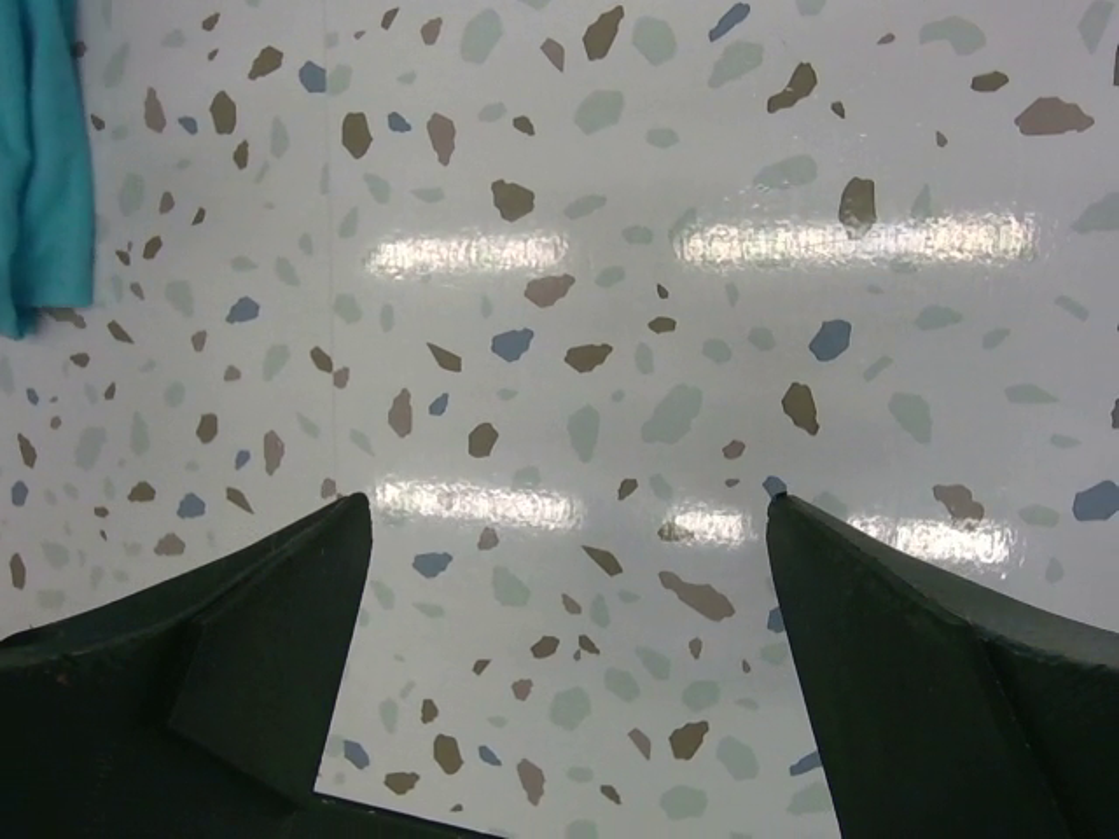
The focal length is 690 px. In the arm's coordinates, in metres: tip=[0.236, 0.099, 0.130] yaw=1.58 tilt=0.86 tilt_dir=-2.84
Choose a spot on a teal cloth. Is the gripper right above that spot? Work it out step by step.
Teal cloth: at (44, 147)
Spot straight below the gripper: (668, 458)
Error right in the image ≈ -0.298 m
Error up in the image ≈ 0.140 m
Image right, in the arm's axes = (cos(yaw), sin(yaw)) = (cos(1.58), sin(1.58)) = (-0.009, 1.000)
Image up, in the arm's axes = (-sin(yaw), cos(yaw)) = (-1.000, -0.009)
Move = error right × image right + error up × image up = -0.298 × (-0.009, 1.000) + 0.140 × (-1.000, -0.009) = (-0.137, -0.299) m
Target = tip + move = (0.236, 0.099) + (-0.137, -0.299) = (0.099, -0.200) m
Distance to move = √((-0.137)² + (-0.299)²) = 0.329 m
Lined up (within 0.02 m)? 0.329 ≥ 0.02, so no
